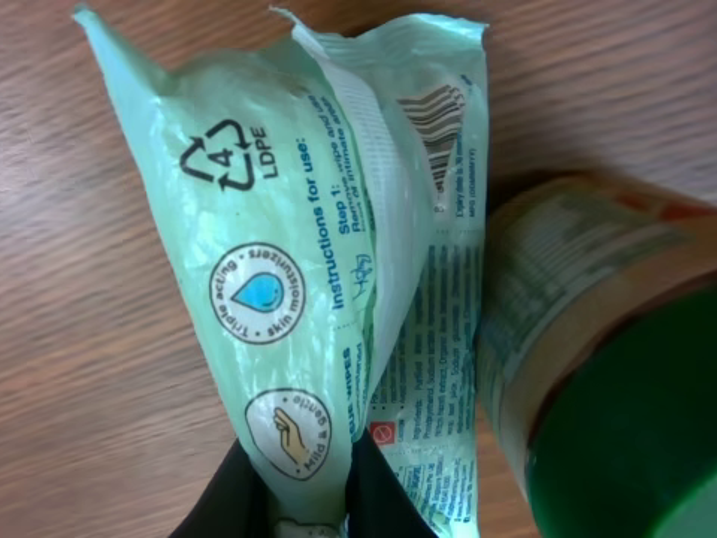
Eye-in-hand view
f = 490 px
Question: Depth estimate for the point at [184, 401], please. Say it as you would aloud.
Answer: fifteen centimetres

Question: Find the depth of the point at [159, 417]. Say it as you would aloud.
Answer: fifteen centimetres

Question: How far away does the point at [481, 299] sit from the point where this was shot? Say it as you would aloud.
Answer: eleven centimetres

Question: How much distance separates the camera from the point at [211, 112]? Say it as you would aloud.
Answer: six centimetres

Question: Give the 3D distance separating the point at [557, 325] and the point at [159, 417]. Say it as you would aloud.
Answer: twelve centimetres

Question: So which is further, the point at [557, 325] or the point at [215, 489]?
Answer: the point at [557, 325]

